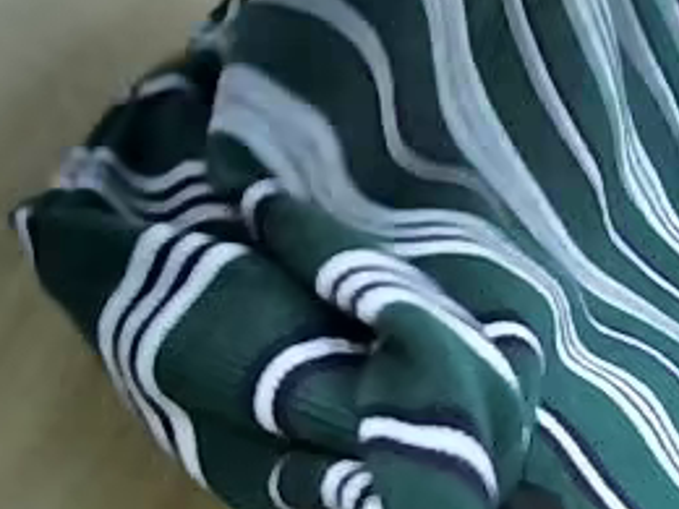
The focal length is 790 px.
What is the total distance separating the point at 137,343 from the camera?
0.330ft

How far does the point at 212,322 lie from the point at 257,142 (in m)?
0.03

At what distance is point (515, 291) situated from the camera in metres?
0.13

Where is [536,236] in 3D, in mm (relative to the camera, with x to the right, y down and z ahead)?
(37, -4, 149)

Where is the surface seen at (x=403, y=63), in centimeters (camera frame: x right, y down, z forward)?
(1.0, -2.9, 13.0)

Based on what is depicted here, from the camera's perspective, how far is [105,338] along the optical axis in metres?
0.10

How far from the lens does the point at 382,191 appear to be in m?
0.13

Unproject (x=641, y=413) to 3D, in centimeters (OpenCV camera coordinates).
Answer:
(5.6, 2.9, 14.0)

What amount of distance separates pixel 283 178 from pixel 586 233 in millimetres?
73

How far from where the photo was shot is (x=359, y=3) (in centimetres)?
12.4

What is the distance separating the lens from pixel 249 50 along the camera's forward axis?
120 mm

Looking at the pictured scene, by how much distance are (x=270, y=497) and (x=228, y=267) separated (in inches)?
1.15

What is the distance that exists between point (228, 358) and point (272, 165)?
0.03 meters

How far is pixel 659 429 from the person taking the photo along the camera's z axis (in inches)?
5.49

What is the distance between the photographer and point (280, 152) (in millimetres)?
116

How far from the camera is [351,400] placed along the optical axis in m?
0.09

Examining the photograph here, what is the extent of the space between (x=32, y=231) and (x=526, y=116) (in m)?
0.09

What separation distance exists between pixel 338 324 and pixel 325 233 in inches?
0.53
